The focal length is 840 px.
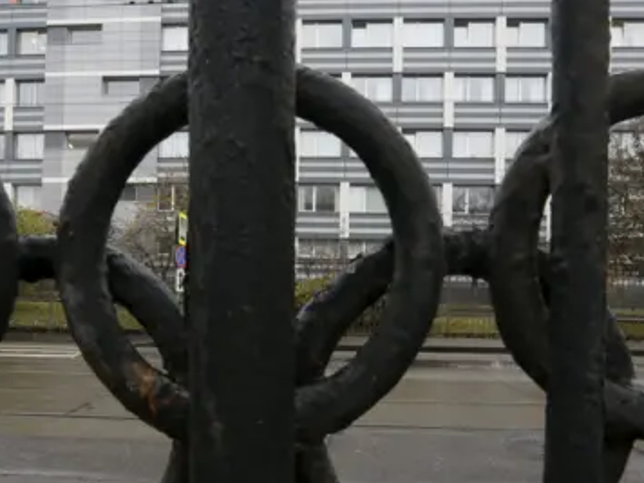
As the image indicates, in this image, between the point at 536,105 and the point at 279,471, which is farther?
the point at 536,105

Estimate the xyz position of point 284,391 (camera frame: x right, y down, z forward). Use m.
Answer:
(-0.05, 0.19, 1.07)

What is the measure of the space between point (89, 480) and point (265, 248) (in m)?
6.12

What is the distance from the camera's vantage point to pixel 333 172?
163ft

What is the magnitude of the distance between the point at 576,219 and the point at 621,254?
2605cm

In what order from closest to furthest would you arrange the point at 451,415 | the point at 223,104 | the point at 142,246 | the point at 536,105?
the point at 223,104, the point at 451,415, the point at 142,246, the point at 536,105

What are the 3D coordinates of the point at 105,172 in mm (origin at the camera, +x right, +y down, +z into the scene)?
(-318, -101, 1228)

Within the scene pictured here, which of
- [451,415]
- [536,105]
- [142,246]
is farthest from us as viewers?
[536,105]

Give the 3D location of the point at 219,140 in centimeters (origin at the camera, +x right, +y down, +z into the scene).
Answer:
(-13, -13, 105)

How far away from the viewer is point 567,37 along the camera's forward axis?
1.12 meters

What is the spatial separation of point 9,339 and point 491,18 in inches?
1485

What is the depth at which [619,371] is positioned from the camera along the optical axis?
4.24ft

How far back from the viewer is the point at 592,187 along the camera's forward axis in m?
1.11

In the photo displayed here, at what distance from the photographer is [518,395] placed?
12706 mm

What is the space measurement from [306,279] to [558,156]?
14.9 metres

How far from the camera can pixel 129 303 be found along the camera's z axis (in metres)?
1.26

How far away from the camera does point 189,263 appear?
109cm

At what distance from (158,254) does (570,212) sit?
3264cm

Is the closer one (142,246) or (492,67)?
(142,246)

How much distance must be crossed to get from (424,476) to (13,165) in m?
50.6

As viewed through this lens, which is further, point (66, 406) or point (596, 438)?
point (66, 406)

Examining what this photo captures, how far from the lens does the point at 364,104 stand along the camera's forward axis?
1.24 m

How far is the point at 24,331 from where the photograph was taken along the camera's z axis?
23346mm
